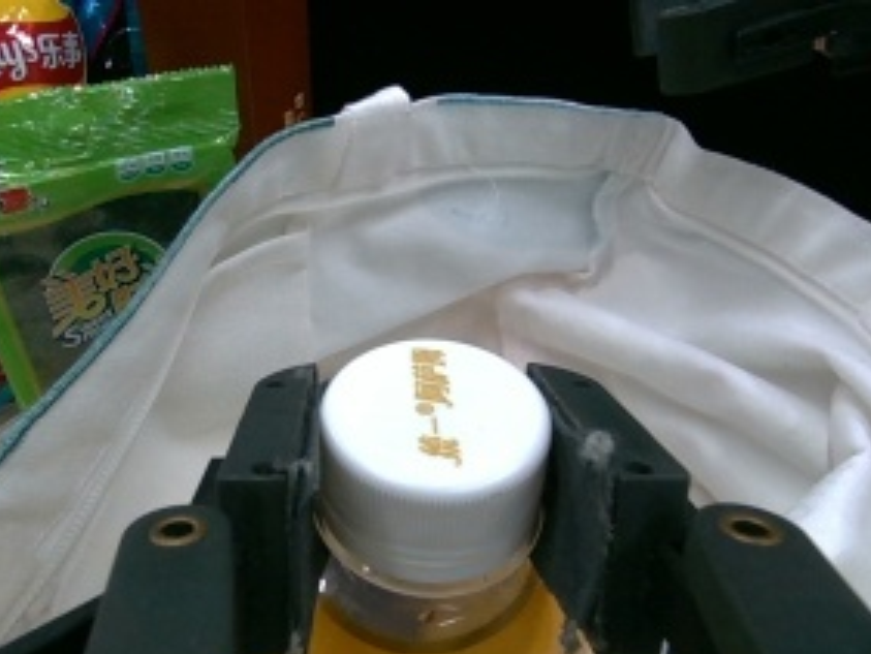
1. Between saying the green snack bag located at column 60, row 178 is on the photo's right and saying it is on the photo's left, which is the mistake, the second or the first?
The first
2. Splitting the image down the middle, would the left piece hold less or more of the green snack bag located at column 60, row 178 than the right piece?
More
